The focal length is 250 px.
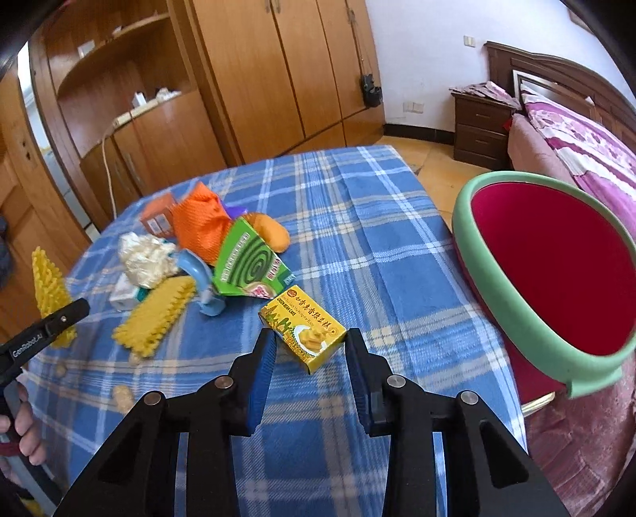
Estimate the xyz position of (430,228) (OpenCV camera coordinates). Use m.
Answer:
(0.107, -0.040, 0.202)

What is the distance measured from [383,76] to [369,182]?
6.630 ft

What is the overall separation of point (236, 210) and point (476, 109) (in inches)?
67.91

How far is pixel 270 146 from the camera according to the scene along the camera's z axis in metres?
0.93

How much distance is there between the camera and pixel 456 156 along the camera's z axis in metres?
1.41

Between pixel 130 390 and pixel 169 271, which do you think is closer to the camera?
pixel 130 390

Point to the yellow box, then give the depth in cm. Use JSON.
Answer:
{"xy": [303, 330], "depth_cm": 11.7}

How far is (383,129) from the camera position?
1843 millimetres

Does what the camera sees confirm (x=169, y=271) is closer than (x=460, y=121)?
Yes

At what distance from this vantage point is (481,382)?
0.351 ft

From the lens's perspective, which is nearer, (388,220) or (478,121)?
(388,220)

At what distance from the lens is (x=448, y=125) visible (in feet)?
5.03

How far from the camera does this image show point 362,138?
62.12 inches

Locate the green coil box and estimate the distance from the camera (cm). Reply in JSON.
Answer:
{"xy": [249, 266], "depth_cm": 18.9}

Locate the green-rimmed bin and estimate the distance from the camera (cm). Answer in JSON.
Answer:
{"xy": [516, 306], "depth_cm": 11.0}

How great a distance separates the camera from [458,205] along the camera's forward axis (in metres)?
0.18

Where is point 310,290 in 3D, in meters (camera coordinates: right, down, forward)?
(-0.002, 0.013, 0.181)

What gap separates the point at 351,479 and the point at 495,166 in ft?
6.30

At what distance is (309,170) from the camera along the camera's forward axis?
1.082 ft

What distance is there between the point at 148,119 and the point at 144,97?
0.587 ft
